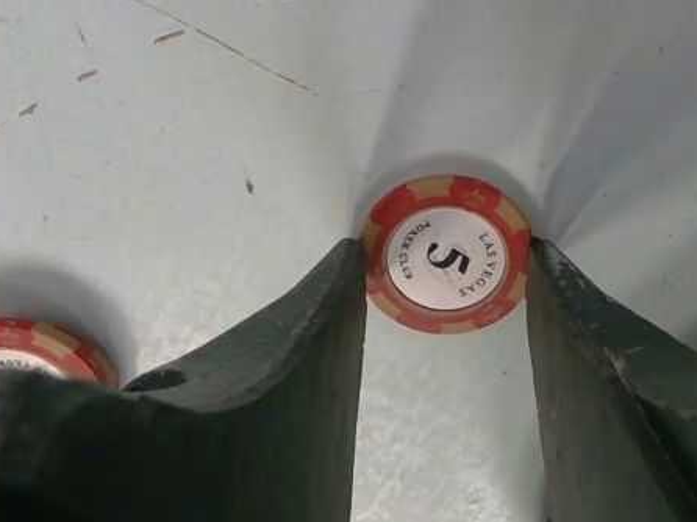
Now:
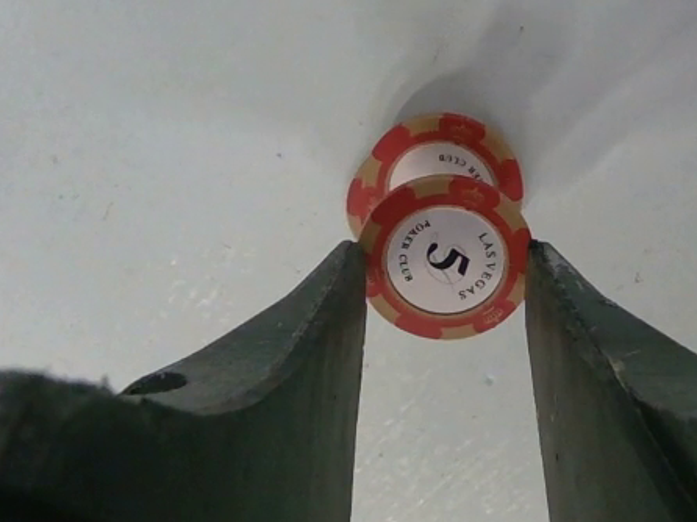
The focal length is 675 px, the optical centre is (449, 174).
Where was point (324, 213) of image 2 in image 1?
out of view
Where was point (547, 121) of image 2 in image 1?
[116, 296]
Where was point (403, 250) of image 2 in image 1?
moved
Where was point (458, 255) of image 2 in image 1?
moved
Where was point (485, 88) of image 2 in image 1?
[38, 278]
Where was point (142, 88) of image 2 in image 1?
out of view
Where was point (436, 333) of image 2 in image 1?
moved
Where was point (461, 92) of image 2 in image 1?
[17, 287]
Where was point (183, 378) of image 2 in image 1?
on the gripper
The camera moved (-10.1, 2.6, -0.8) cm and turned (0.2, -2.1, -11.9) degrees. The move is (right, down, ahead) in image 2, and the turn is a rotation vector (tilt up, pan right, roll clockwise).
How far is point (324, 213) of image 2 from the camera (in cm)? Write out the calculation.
Same point in image 1: out of view, so can't triangulate
Depth by eye ≈ 18.3 cm
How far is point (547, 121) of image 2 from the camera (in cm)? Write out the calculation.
Same point in image 1: (116, 296)
Lens distortion: small
Without the rotation = (116, 296) rotated by (-0.2, 2.1, 11.9) degrees = (128, 229)
Parallax in x = 128 - 547 = -419 px
Pixels from centre = 128 - 449 = -321 px
Depth = (focal length * move right - pixels from centre * move ahead) / parallax = (675 * (-10.1) - (-321) * (-0.8)) / (-419) = (-6817.5 - 256.8) / (-419) = -7074.3 / (-419) = 16.9 cm
